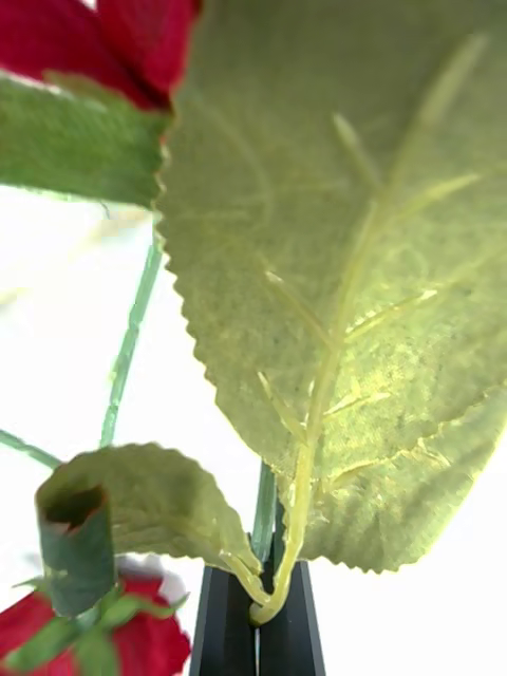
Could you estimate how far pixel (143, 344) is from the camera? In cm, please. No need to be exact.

~17 cm

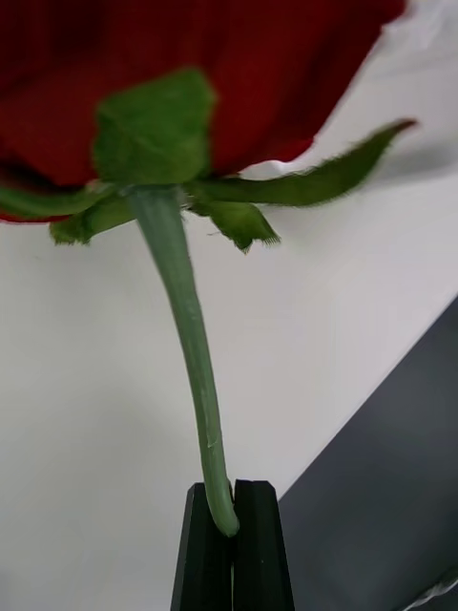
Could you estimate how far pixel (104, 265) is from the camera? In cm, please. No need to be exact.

~21 cm

